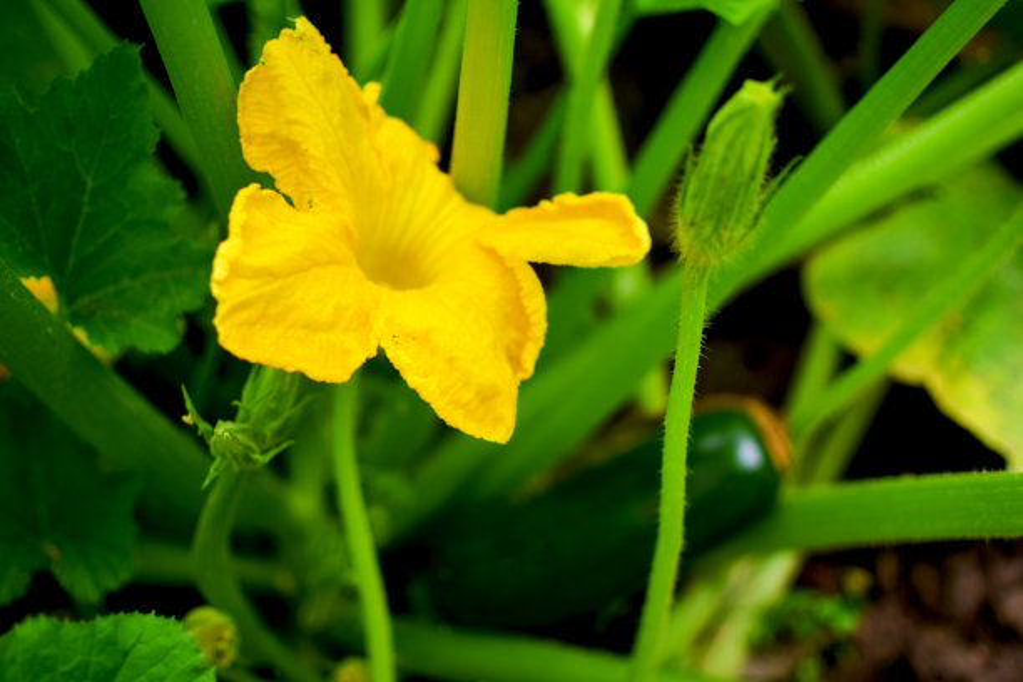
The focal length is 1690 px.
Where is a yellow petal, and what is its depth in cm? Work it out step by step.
Pixel: (308, 122)
Endpoints: (274, 40), (343, 206)
Span in pixels = √((343 − 274)² + (206 − 40)²) = 180 px
Physical span ≈ 5.2 cm
Distance = focal length × physical span ÷ span in pixels = 1690 × 5.2 ÷ 180 = 48.8 cm
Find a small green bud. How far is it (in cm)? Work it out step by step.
Pixel: (727, 178)
Endpoints: (696, 266), (763, 82)
Span in pixels = √((763 − 696)² + (266 − 82)²) = 196 px
Physical span ≈ 5.4 cm
Distance = focal length × physical span ÷ span in pixels = 1690 × 5.4 ÷ 196 = 46.6 cm
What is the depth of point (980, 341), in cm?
73.6
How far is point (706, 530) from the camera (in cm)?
65.7
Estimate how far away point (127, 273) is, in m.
0.538
